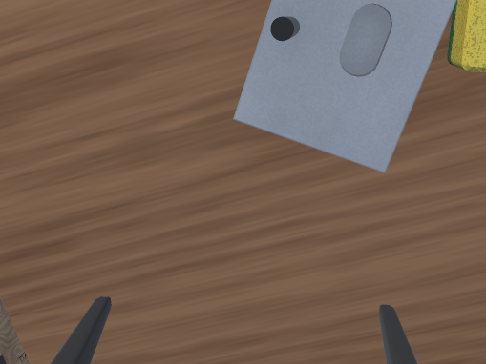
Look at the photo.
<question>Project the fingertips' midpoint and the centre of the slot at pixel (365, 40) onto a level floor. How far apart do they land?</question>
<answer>approx. 7 cm</answer>
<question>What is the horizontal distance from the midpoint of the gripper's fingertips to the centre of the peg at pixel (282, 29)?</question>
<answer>approx. 7 cm</answer>
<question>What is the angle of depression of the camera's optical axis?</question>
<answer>approx. 72 degrees</answer>
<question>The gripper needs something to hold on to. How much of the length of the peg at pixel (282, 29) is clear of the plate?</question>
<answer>approx. 3 cm</answer>
